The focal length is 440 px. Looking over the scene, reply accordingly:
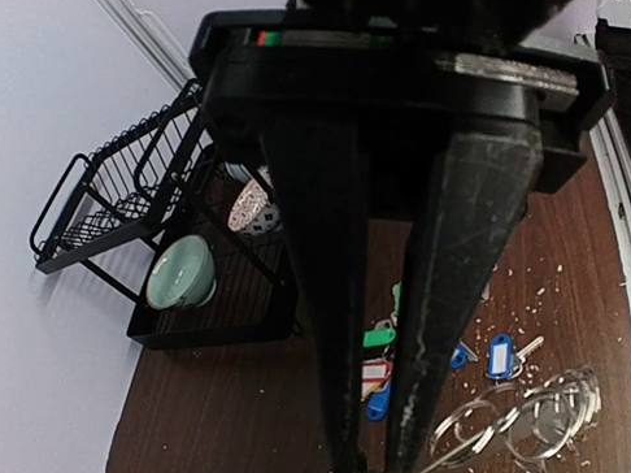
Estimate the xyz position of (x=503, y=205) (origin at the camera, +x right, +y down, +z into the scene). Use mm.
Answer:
(35, -6, 77)

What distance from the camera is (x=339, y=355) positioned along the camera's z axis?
83 mm

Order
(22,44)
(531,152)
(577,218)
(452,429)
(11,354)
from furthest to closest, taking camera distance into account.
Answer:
(22,44), (11,354), (577,218), (452,429), (531,152)

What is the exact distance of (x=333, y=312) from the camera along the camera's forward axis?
0.272 ft

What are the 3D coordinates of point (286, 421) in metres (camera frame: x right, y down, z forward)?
(-0.036, 0.206, 0.460)

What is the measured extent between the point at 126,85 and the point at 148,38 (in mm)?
116

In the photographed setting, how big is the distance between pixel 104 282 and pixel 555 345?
643mm

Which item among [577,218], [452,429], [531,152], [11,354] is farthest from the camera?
[11,354]

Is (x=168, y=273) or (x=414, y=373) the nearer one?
(x=414, y=373)

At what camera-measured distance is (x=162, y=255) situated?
2.068 ft

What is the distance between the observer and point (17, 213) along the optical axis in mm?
548

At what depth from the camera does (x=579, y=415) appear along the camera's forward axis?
0.992ft

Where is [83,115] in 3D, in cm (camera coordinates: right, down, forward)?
(-40.0, -21.1, 66.5)

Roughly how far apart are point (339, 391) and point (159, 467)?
1.832ft

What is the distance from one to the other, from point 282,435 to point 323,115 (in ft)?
1.45

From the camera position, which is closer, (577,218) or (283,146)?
(283,146)

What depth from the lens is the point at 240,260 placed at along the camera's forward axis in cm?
64.5

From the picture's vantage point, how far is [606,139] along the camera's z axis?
17.73 inches

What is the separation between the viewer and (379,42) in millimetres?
84

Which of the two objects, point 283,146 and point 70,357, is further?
point 70,357

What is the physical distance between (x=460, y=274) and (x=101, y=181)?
0.62 m

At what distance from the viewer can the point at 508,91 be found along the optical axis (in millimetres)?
79

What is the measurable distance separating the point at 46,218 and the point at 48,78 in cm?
24.6
